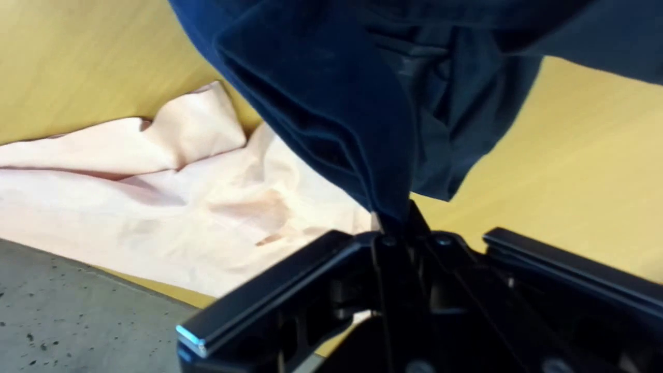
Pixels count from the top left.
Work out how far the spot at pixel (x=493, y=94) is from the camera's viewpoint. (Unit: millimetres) Approx. 270 millimetres.
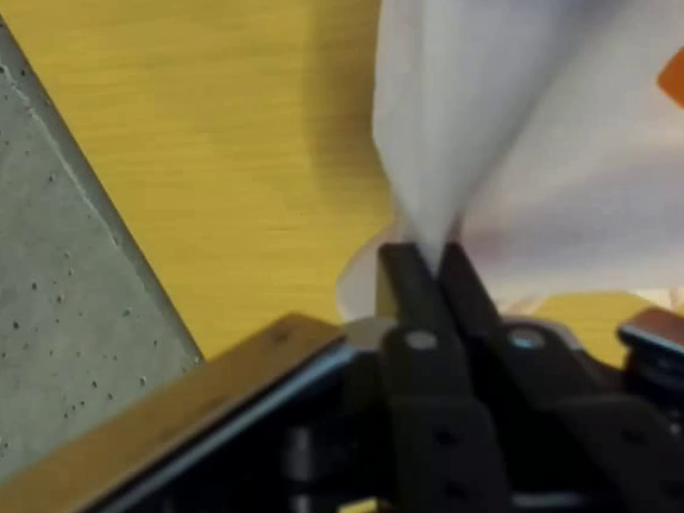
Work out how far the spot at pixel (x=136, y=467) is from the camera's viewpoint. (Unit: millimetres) Approx. 97 millimetres.
